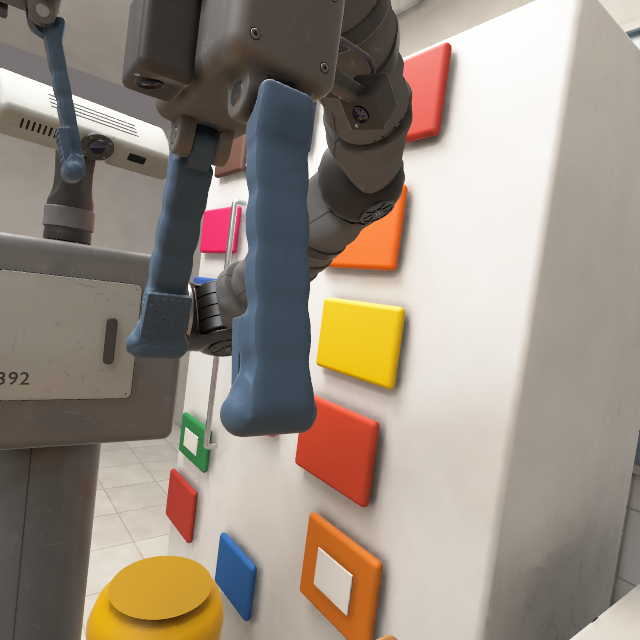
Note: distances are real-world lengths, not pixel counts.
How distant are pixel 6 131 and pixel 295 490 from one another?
1059 mm

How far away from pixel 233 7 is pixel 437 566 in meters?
0.980

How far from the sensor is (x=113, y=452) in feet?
10.479

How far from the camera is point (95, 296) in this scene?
23.97 inches

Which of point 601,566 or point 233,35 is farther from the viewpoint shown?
point 601,566

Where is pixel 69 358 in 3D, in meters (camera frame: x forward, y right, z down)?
(0.601, -0.328, 0.050)

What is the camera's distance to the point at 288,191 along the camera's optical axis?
6.54 inches

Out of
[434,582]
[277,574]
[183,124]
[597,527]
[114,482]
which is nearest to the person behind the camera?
[183,124]

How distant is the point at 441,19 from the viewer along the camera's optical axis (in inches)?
76.52

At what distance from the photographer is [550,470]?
903 millimetres

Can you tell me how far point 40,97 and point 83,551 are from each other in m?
0.636

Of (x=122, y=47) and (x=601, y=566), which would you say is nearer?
(x=601, y=566)

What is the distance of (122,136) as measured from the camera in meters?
0.618

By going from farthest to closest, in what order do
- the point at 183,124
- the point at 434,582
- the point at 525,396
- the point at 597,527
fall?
the point at 597,527 > the point at 434,582 > the point at 525,396 > the point at 183,124

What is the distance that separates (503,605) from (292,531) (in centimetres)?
59.7

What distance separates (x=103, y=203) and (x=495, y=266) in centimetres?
422.1

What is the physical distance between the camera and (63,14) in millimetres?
2532

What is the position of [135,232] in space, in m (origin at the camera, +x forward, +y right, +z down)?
(4.434, -1.781, -0.845)

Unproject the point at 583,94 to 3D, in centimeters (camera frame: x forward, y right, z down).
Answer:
(79.9, 45.8, -39.2)

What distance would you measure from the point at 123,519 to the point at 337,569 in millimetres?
1722

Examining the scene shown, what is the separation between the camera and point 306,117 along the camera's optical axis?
0.171 meters

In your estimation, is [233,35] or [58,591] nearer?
[233,35]

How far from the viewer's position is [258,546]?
1.409 metres
